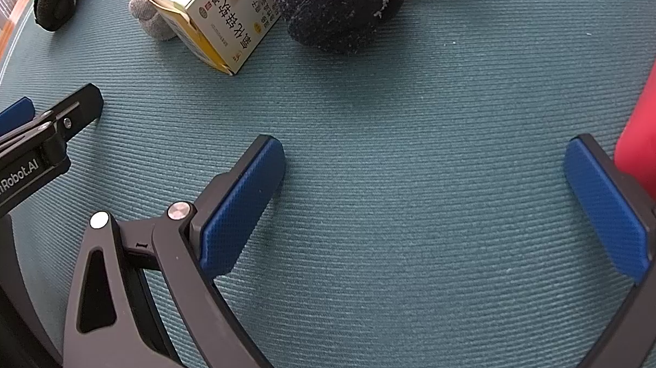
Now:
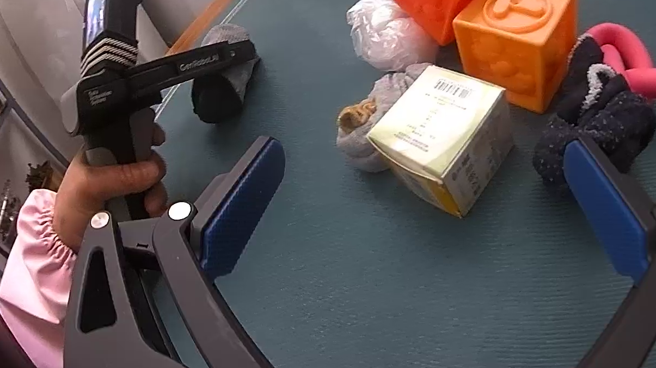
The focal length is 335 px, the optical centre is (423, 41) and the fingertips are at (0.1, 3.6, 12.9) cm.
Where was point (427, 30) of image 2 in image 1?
out of view
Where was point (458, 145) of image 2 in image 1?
out of view
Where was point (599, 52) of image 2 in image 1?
out of view
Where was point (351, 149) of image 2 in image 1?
[138, 10]
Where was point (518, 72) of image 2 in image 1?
out of view
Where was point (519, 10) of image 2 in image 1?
out of view
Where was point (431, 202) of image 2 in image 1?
[203, 58]
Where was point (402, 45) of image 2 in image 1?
out of view
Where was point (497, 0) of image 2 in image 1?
out of view
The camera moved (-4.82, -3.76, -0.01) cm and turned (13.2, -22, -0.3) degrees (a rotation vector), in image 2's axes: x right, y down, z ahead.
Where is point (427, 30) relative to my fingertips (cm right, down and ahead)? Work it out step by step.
Match in image 1: out of view, so can't triangulate
Estimated depth ≈ 21.7 cm
Right of the camera = (x - centre x) · depth / focal length = (427 - 423) · 21.7 / 335 = 0.3 cm
Down from the camera = (y - centre y) · depth / focal length = (30 - 41) · 21.7 / 335 = -0.7 cm
From the fingertips = (right, down, depth) - fingertips = (0.3, -0.7, 21.7) - (0.1, 3.6, 12.9) = (0.2, -4.3, 8.8) cm
Would closing now pinch that exact spot? no
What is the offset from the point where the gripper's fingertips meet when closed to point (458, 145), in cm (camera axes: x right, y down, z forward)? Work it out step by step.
Match in image 1: out of view, so can't triangulate
Estimated depth ≈ 12.8 cm
Right of the camera = (x - centre x) · depth / focal length = (458 - 423) · 12.8 / 335 = 1.3 cm
Down from the camera = (y - centre y) · depth / focal length = (145 - 41) · 12.8 / 335 = 4.0 cm
From the fingertips = (right, down, depth) - fingertips = (1.3, 4.0, 12.8) - (0.1, 3.6, 12.9) = (1.2, 0.4, -0.1) cm
Would closing now pinch that exact spot? yes
